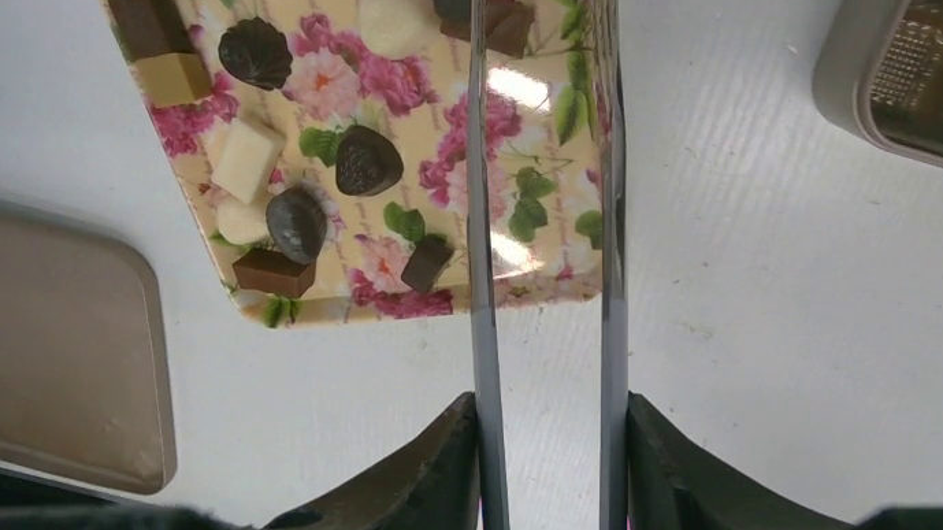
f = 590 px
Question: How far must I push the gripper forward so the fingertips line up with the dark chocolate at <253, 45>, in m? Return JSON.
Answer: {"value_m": 0.175}

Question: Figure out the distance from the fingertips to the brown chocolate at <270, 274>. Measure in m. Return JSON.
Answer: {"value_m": 0.213}

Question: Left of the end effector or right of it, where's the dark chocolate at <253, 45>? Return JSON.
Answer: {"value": "left"}

